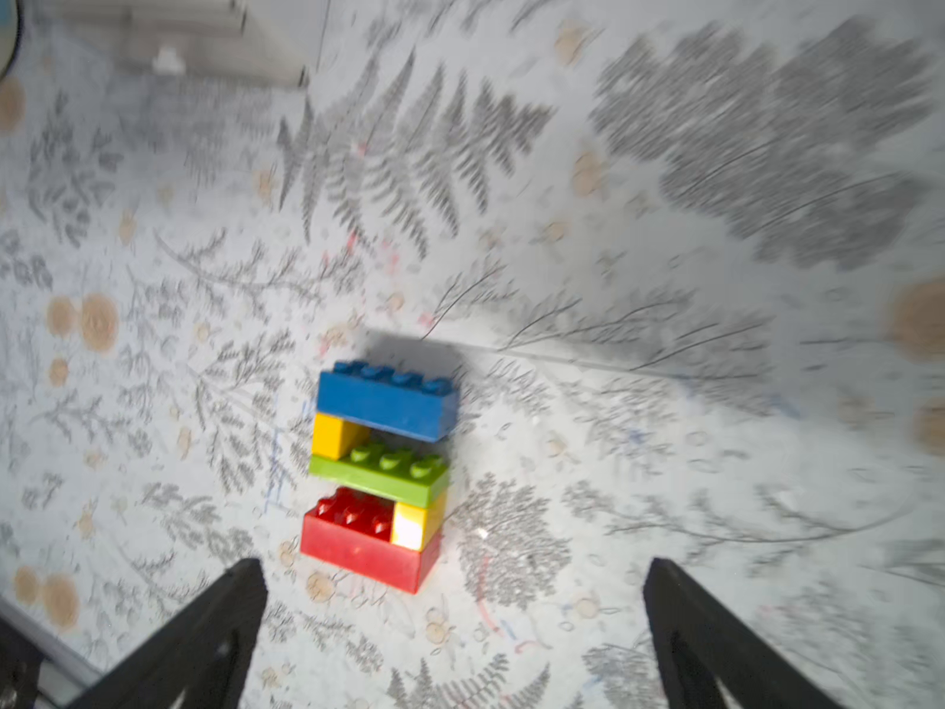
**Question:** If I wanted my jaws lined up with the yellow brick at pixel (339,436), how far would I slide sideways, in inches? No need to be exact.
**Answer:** Left by 2 in

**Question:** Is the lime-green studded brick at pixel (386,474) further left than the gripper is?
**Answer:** Yes

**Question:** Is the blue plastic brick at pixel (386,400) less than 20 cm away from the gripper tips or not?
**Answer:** Yes

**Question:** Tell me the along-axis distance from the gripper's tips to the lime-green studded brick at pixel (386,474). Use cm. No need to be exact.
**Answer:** 8 cm

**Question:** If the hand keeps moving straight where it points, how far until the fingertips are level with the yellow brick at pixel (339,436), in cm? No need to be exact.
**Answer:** 9 cm

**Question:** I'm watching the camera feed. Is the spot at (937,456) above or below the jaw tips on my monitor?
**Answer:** Above

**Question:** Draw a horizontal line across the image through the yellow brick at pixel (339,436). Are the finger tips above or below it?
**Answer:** Below

